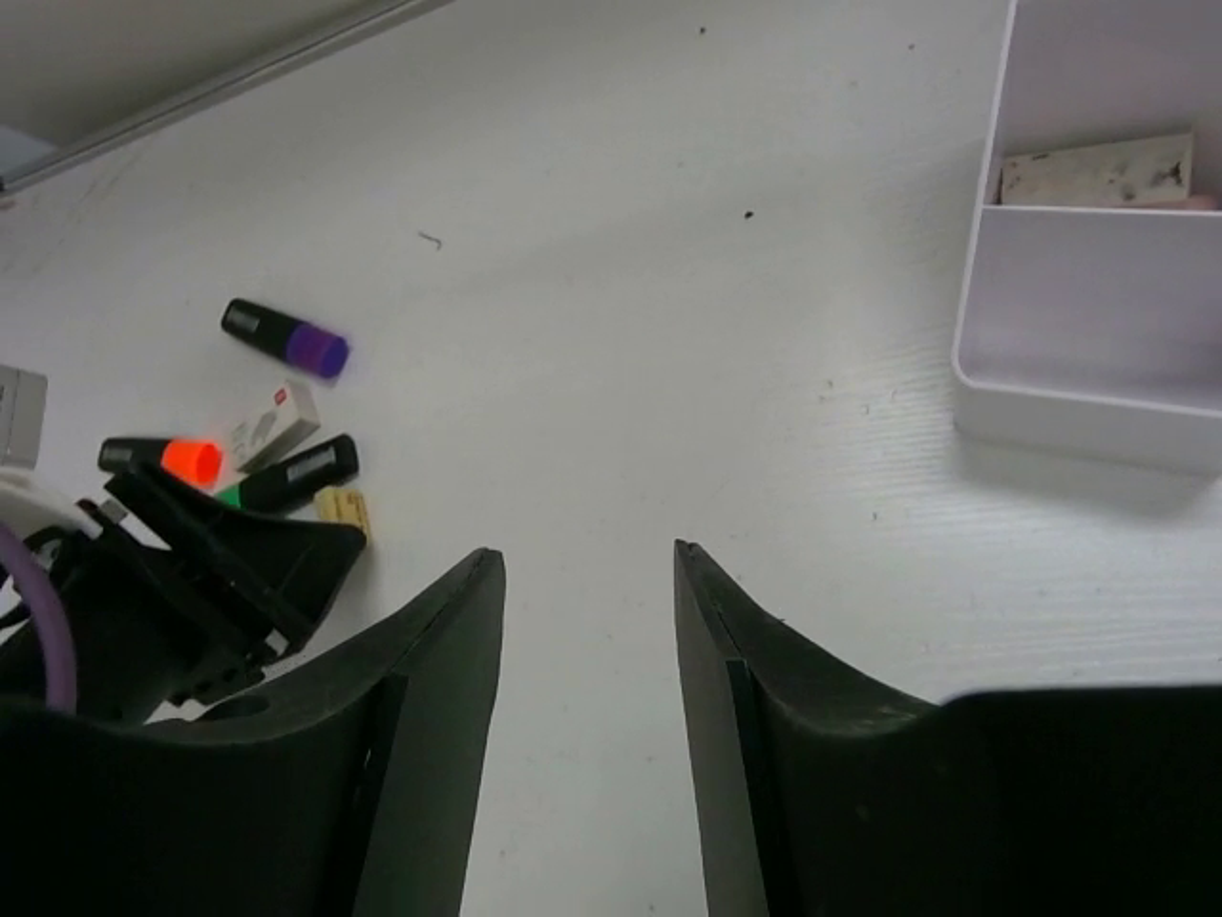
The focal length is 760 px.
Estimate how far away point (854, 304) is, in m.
0.32
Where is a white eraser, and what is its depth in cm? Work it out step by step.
Position in the image: (281, 419)
Endpoints: (230, 462), (311, 395)
Span in pixels = √((311 - 230)² + (462 - 395)²) = 105 px
Physical span ≈ 6.0 cm
Depth = focal length × physical span / span in pixels = 760 × 6.0 / 105 = 43.4 cm
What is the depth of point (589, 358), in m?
0.37
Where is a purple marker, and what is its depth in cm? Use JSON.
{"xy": [273, 333], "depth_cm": 44.1}
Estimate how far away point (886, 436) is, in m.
0.31
